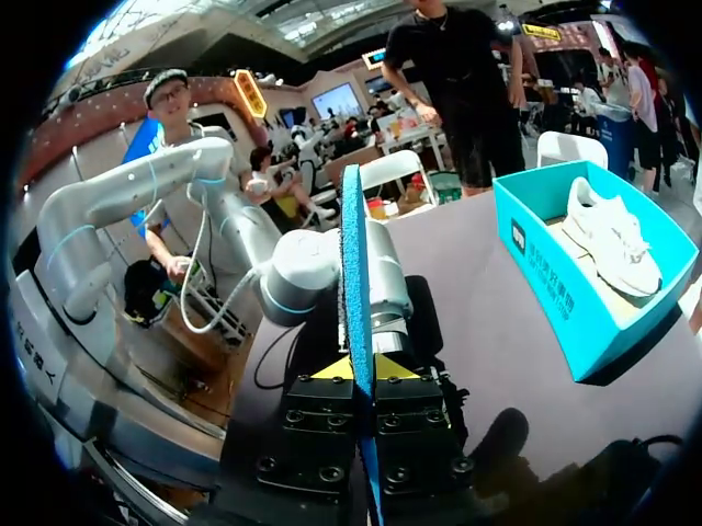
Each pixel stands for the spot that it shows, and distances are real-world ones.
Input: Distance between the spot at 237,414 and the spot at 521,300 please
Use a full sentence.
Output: The spot at 237,414 and the spot at 521,300 sit about 0.61 meters from each other.
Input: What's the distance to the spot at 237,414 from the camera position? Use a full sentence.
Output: The camera depth at the spot at 237,414 is 0.37 meters.
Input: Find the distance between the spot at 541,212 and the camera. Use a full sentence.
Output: Relative to the camera, the spot at 541,212 sits at a depth of 0.41 meters.
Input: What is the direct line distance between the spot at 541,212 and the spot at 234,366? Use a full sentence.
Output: The Euclidean distance from the spot at 541,212 to the spot at 234,366 measures 2.16 meters.
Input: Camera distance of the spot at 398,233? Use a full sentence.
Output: The camera depth at the spot at 398,233 is 0.64 meters.
